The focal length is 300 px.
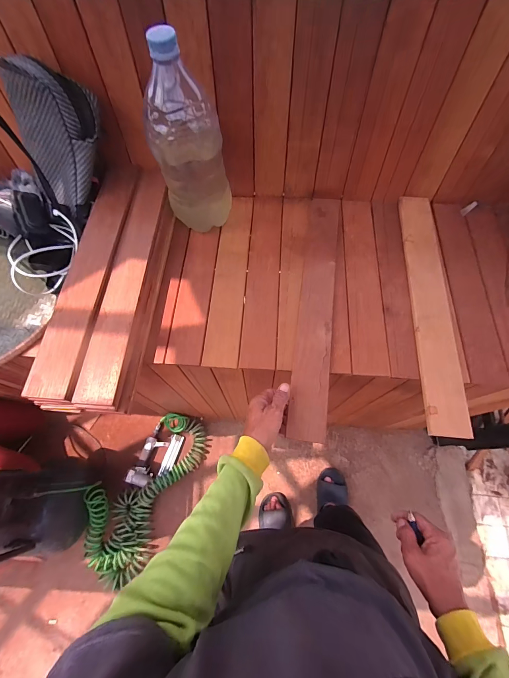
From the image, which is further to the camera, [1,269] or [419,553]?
[1,269]

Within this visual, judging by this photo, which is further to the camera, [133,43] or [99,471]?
[99,471]

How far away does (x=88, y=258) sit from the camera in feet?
1.80

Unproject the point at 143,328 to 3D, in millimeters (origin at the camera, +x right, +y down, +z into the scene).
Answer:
(-202, -19, 552)

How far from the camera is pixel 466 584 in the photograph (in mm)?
1074

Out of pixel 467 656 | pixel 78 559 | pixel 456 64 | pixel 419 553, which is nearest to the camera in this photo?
pixel 467 656

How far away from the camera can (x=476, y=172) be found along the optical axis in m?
0.62

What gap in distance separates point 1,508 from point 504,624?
1645 mm

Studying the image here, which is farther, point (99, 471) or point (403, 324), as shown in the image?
point (99, 471)

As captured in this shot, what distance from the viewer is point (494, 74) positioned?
492 mm

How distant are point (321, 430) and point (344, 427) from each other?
0.90m

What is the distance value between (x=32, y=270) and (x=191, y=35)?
1.591 ft

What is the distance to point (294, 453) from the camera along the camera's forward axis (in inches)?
49.94

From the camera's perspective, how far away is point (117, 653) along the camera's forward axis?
0.805 feet

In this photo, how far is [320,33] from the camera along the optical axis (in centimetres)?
46.7

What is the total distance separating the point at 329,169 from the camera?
641mm

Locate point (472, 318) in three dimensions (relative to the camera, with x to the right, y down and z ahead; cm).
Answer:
(40.7, -3.9, 56.3)

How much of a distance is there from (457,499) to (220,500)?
1212 mm

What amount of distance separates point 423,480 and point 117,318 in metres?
1.28

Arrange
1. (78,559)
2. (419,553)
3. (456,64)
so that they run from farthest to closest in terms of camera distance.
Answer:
(78,559), (456,64), (419,553)

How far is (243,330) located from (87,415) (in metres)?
1.14

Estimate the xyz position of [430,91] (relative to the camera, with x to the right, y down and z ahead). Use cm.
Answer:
(30.1, -42.3, 51.5)

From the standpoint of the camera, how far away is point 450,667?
314 mm
